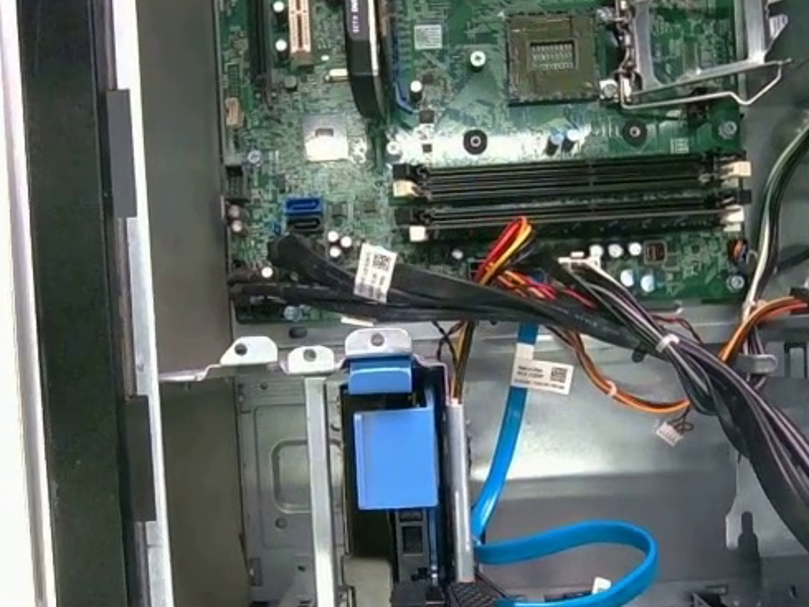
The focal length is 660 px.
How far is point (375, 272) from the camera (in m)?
0.24
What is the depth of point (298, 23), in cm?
29.6
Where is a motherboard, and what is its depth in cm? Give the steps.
Pixel: (416, 103)
Edges: (223, 131), (740, 131)
Apparent span = 740 - 223 = 517 px
Actual span ≈ 24.2 cm
Depth = focal length * actual span / apparent span = 660 * 24.2 / 517 = 30.9 cm
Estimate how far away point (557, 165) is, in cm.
30.2
